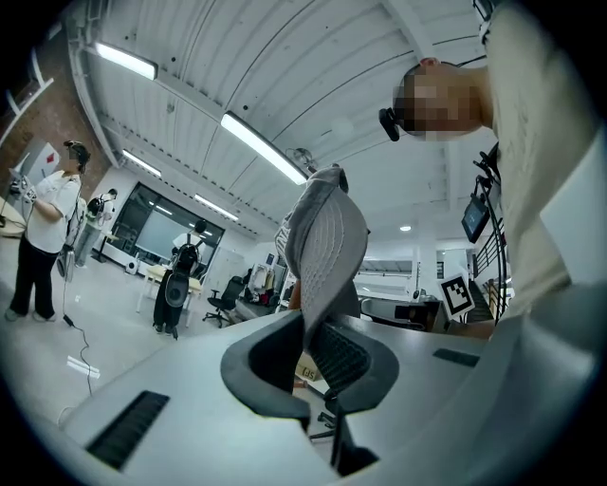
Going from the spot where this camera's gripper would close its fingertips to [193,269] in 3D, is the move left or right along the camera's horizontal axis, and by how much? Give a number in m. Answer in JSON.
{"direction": "left", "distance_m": 1.605}

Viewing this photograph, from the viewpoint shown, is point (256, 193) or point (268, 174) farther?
point (256, 193)

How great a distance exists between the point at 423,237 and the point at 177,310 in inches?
144.78

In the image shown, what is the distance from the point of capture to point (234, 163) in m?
2.20

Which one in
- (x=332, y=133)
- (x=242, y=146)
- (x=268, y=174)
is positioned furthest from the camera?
(x=268, y=174)

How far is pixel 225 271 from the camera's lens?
4438 millimetres

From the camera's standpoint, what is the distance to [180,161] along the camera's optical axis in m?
2.33

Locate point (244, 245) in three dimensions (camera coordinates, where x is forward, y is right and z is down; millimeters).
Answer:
(5235, -2222, 130)

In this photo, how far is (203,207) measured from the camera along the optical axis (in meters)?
4.28

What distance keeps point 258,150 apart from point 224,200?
2.29 metres

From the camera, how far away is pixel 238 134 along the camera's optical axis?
124.1 cm

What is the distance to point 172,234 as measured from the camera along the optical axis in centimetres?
373.3

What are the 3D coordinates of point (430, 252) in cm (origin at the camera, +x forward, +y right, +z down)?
(158.1, 173.9, 15.1)

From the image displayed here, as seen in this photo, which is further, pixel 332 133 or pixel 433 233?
pixel 433 233

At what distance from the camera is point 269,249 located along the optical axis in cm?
587.1

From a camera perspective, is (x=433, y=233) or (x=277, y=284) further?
(x=277, y=284)

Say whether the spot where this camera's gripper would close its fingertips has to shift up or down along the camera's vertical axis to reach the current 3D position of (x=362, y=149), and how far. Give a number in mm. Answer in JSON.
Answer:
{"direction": "up", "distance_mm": 1147}

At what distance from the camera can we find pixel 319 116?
122.9cm

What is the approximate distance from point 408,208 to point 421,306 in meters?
2.58

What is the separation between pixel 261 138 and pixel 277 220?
2.74 meters

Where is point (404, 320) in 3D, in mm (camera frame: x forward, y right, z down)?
(167, 148, 114)

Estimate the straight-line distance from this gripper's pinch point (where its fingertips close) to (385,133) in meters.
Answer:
1.82

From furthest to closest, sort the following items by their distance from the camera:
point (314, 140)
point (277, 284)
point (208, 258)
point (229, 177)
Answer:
1. point (277, 284)
2. point (208, 258)
3. point (229, 177)
4. point (314, 140)

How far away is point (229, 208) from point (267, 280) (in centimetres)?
311.2

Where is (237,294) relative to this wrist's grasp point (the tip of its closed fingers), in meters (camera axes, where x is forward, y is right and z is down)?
(3.060, -1.572, 1.218)

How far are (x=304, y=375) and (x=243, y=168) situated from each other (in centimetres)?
333.7

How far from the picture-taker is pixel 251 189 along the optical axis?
282.2cm
